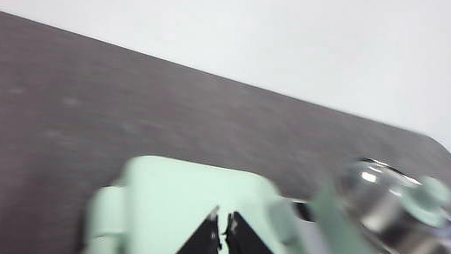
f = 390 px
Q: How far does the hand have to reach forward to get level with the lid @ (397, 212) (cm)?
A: 21.6cm ahead.
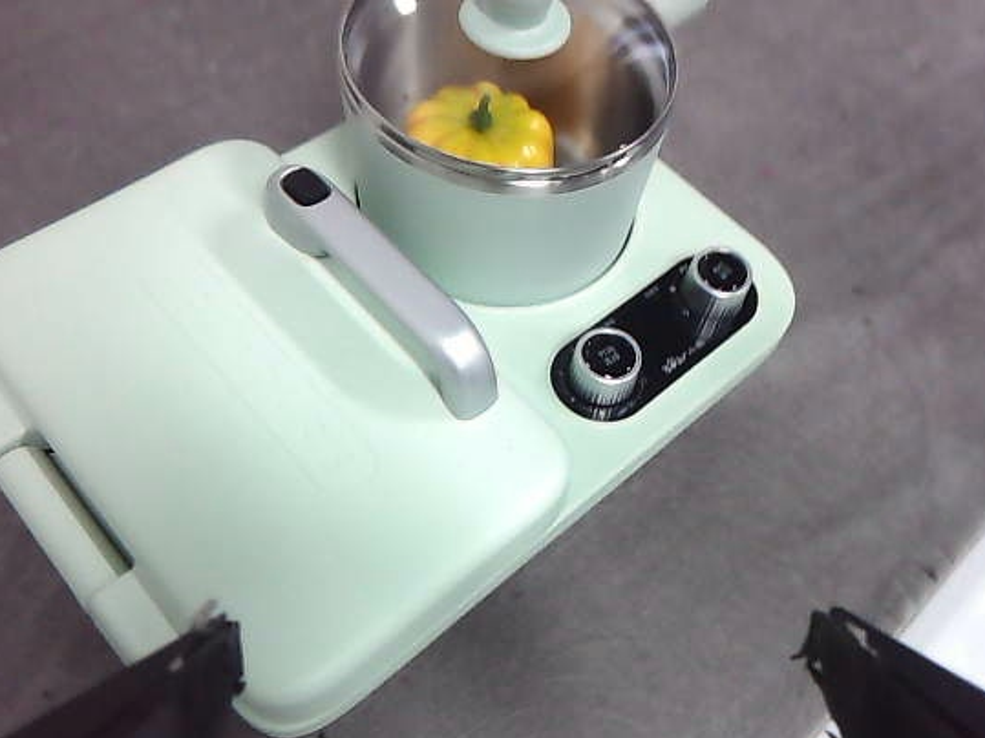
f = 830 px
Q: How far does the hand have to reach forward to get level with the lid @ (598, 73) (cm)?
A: 33.2cm ahead.
